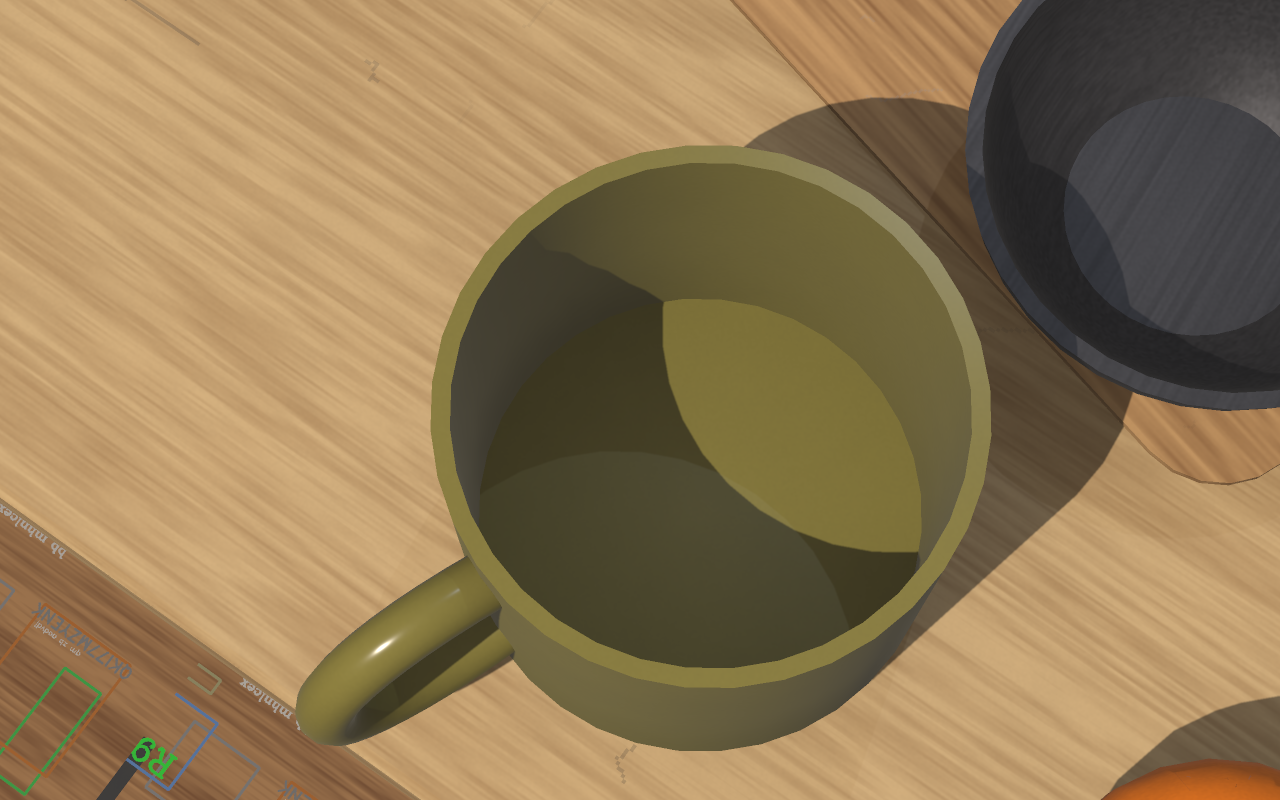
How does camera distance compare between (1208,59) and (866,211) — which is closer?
(866,211)

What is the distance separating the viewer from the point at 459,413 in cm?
41.7

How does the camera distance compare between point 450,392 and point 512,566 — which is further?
point 512,566

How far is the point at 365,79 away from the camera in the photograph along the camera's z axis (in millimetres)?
495

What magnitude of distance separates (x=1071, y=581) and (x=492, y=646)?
0.108 metres

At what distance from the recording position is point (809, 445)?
0.473m

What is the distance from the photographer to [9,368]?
481mm

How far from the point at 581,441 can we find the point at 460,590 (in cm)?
7.8

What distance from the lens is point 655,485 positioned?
18.53 inches

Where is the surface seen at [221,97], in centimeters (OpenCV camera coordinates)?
(-8.0, -5.8, 49.4)

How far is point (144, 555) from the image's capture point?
0.472m

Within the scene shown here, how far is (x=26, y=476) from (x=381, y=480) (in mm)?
65

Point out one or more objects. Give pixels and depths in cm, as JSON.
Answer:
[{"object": "mug", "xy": [685, 458], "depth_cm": 47.2}]

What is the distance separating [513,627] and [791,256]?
0.083 meters

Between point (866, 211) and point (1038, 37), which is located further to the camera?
point (1038, 37)

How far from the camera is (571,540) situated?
1.536 ft

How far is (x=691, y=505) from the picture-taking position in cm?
47.0

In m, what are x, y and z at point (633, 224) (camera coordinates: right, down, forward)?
(-0.001, -0.029, 0.432)
